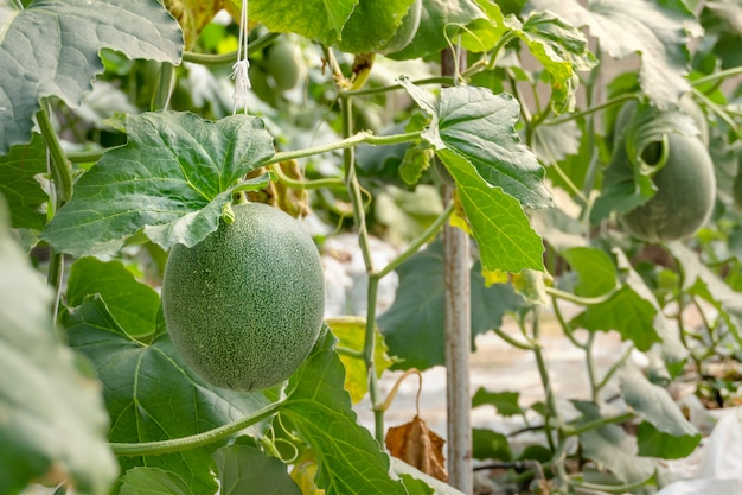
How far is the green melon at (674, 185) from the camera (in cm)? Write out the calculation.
Edge pixels: (700, 140), (643, 239)
Physical size ~ 20.1 cm
Size in the image = sqrt((700 - 643)**2 + (239 - 140)**2) = 114 px
Focal length ~ 940 px
Distance = focal length * physical size / size in the image = 940 * 20.1 / 114 = 165.7 cm
